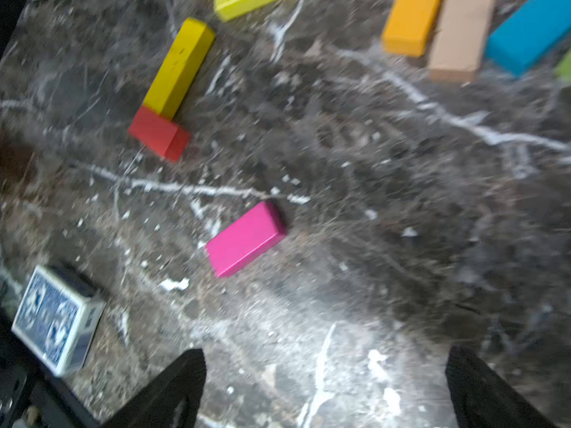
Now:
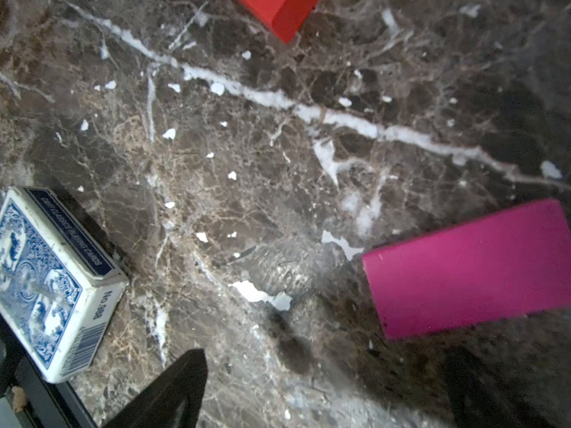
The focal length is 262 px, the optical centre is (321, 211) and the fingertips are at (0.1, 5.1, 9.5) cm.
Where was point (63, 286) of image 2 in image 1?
[67, 311]
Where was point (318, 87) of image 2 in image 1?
[191, 177]
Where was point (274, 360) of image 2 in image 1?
[182, 317]
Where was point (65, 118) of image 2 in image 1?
[69, 221]
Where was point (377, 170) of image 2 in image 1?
[217, 207]
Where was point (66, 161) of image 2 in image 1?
[68, 246]
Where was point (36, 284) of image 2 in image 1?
[50, 316]
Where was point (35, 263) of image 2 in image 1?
[51, 303]
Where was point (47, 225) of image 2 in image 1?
[59, 278]
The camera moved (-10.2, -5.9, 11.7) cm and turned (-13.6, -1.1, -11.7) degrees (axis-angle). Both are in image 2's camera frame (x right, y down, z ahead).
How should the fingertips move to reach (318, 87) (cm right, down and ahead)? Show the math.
Same point in image 1: (191, 177)
Lens distortion: small
Corrected for the turn = (191, 177) rotated by (13.6, 1.1, 11.7) degrees = (205, 84)
Shift in x = 205 − 318 = -113 px
Pixels from centre = 205 − 321 = -116 px
Depth = (focal length × move right − pixels from centre × move ahead) ÷ shift = (262 × (-10.2) − (-116) × 11.7) ÷ (-113) = (-2672.4 − (-1357.2)) ÷ (-113) = -1315.2 ÷ (-113) = 11.6 cm
Right of the camera ≈ -0.1 cm
Down from the camera ≈ -5.1 cm
Offset = (right, down, depth) − fingertips = (-0.1, -5.1, 11.6) − (0.1, 5.1, 9.5) = (-0.2, -10.2, 2.1) cm
Between the fingers? no
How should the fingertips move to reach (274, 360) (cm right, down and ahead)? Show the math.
Same point in image 1: (182, 317)
Lens distortion: small
Corrected for the turn = (182, 317) rotated by (13.6, 1.1, 11.7) degrees = (184, 222)
Shift in y = 222 − 360 = -138 px
Pixels from centre = 222 − 211 = 11 px
Depth = (focal length × move down − pixels from centre × move ahead) ÷ shift = (262 × (-5.9) − 11 × 11.7) ÷ (-138) = (-1545.8 − 128.7) ÷ (-138) = -1674.5 ÷ (-138) = 12.1 cm
Right of the camera ≈ -2.2 cm
Down from the camera ≈ 6.4 cm
Offset = (right, down, depth) − fingertips = (-2.2, 6.4, 12.1) − (0.1, 5.1, 9.5) = (-2.3, 1.3, 2.6) cm
Between the fingers? no
